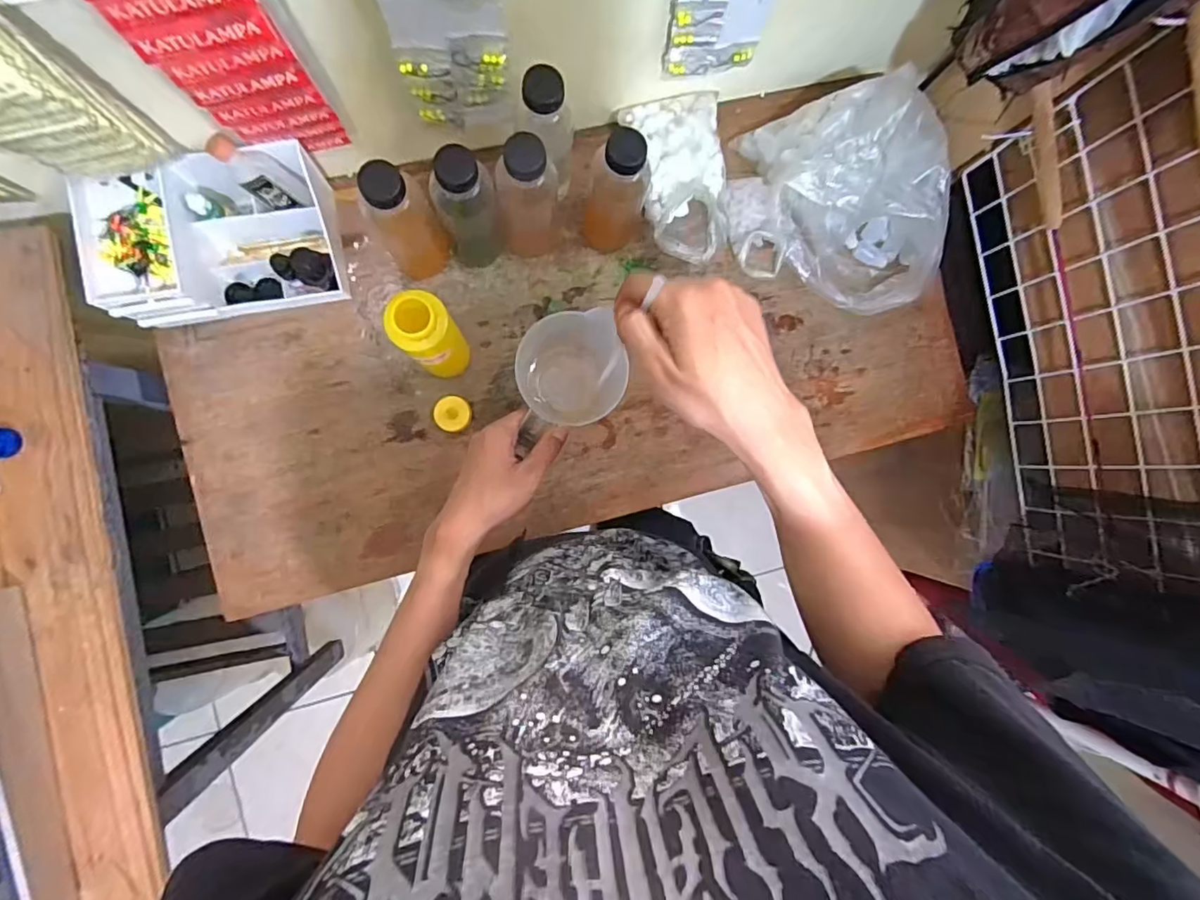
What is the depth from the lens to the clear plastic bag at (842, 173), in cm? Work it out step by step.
Opposite edges: (823, 96), (906, 304)
Actual size parallel to the image plane ≈ 27.5 cm
Size in pixels = √((906 - 823)² + (304 - 96)²) = 224 px
Focal length ≈ 550 px
Depth = focal length · actual size / size in pixels = 550 · 27.5 / 224 = 67.5 cm
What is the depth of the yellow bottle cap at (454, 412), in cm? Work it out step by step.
Opposite edges: (432, 414), (472, 414)
Actual size parallel to the image plane ≈ 5.0 cm
Size in pixels = 472 - 432 = 40 px
Depth = focal length · actual size / size in pixels = 550 · 5.0 / 40 = 68.8 cm
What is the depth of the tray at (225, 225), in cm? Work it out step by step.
Opposite edges: (77, 255), (336, 211)
Actual size parallel to the image plane ≈ 29.4 cm
Size in pixels = √((336 - 77)² + (255 - 211)²) = 263 px
Depth = focal length · actual size / size in pixels = 550 · 29.4 / 263 = 61.5 cm
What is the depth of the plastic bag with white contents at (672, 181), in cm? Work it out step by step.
Opposite edges: (665, 97), (700, 264)
Actual size parallel to the image plane ≈ 21.4 cm
Size in pixels = √((700 - 665)² + (264 - 97)²) = 171 px
Depth = focal length · actual size / size in pixels = 550 · 21.4 / 171 = 68.8 cm
